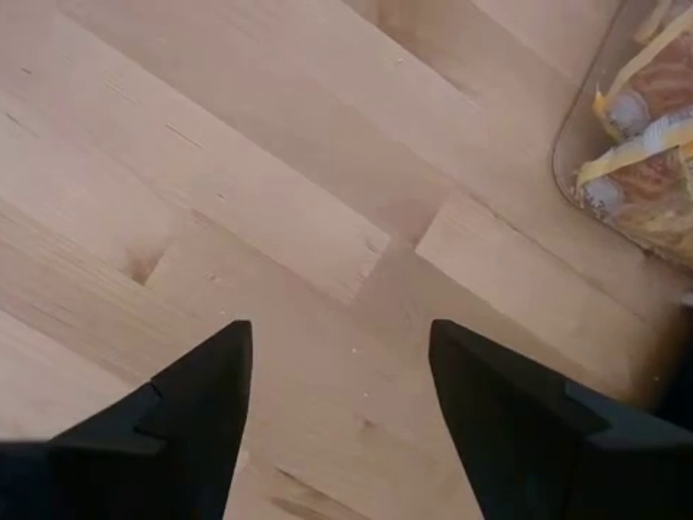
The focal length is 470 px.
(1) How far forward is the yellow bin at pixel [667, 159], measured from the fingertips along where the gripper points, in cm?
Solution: 14.5
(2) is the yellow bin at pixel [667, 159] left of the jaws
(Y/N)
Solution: N
